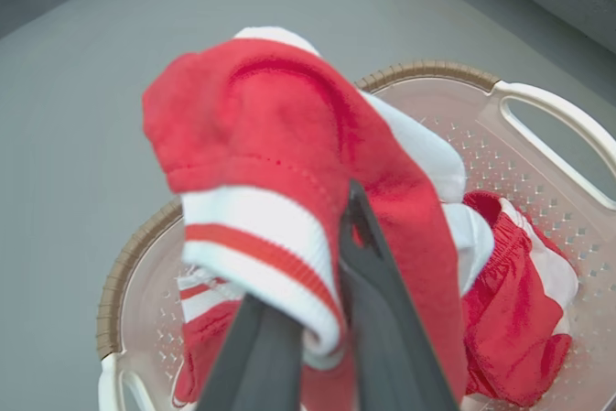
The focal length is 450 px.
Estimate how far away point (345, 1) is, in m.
0.57
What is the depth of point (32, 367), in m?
0.40
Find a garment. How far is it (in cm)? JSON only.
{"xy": [523, 292], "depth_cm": 29.8}
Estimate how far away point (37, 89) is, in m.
0.55
